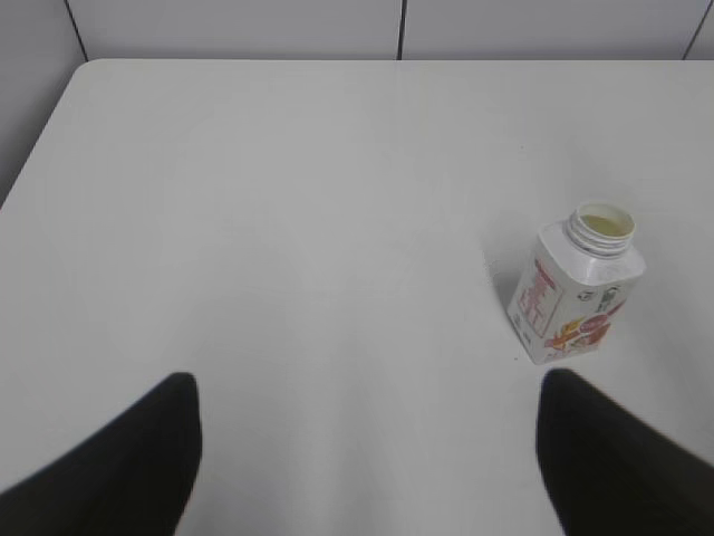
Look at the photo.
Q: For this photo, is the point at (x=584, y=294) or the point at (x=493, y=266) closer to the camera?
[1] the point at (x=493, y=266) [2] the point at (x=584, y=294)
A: [2] the point at (x=584, y=294)
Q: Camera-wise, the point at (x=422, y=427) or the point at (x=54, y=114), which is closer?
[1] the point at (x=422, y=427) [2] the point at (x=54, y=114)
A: [1] the point at (x=422, y=427)
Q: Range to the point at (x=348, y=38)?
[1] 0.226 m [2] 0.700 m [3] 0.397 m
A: [2] 0.700 m
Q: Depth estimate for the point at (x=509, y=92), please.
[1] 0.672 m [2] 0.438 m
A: [1] 0.672 m
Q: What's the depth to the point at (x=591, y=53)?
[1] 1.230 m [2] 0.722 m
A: [2] 0.722 m
